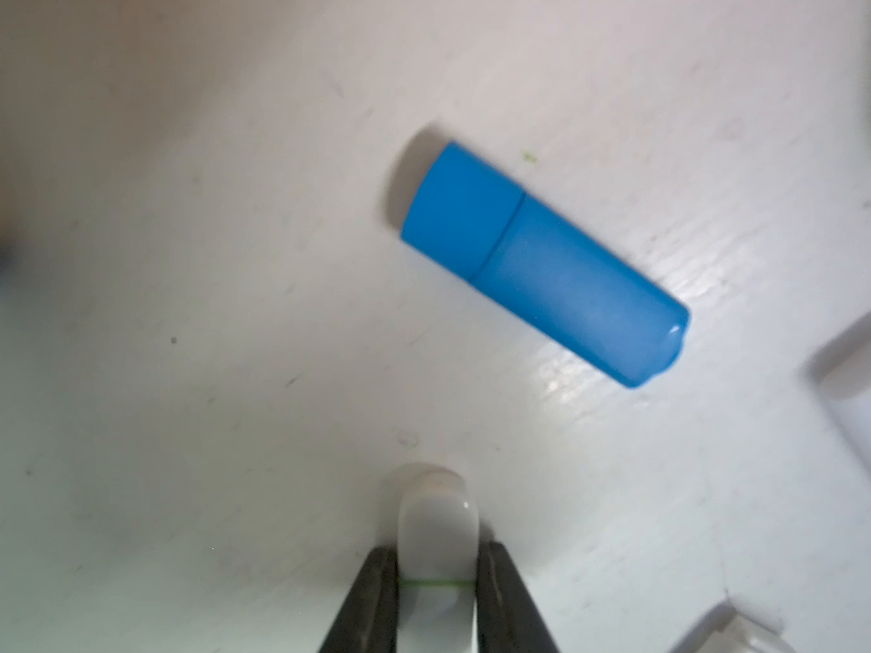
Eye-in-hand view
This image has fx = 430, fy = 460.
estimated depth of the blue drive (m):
0.065
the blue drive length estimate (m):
0.049
